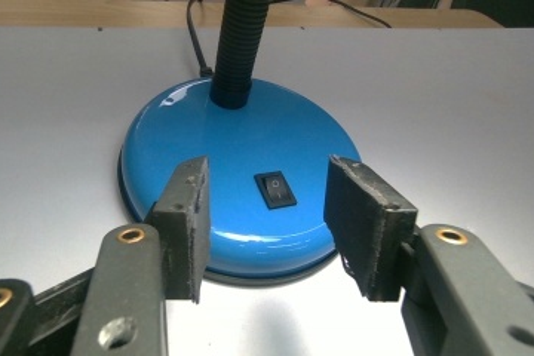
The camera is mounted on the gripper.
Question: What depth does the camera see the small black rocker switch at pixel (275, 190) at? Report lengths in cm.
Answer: 15.9 cm

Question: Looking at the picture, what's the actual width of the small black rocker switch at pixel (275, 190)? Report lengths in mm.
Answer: 14 mm

